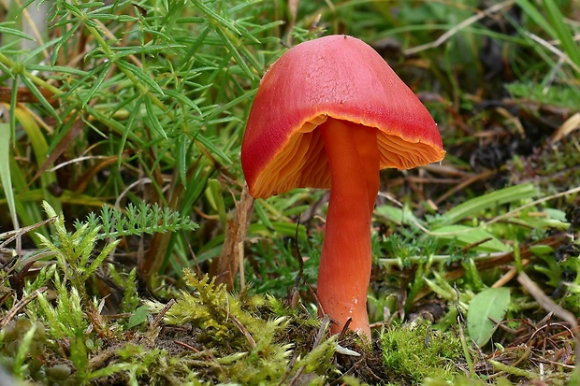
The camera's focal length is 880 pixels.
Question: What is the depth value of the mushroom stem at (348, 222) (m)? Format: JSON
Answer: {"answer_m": 0.205}

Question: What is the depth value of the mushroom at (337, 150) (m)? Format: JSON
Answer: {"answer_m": 0.200}

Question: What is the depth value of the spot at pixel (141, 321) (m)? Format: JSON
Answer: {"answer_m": 0.191}

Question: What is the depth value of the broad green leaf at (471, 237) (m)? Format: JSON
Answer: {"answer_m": 0.244}

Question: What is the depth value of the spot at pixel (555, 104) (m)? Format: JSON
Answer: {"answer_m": 0.321}

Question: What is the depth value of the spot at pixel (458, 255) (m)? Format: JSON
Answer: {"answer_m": 0.238}

